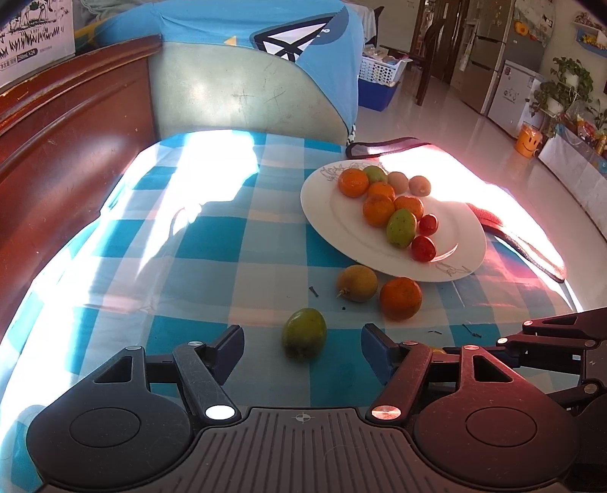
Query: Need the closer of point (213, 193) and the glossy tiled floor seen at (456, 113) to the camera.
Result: Point (213, 193).
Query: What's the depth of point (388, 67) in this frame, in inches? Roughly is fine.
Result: 52 in.
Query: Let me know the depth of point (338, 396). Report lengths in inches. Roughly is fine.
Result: 6 in.
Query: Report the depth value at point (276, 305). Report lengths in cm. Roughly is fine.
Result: 20 cm.
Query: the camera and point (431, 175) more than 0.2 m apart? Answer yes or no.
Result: Yes.
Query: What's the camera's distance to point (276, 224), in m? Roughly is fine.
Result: 0.27 m.
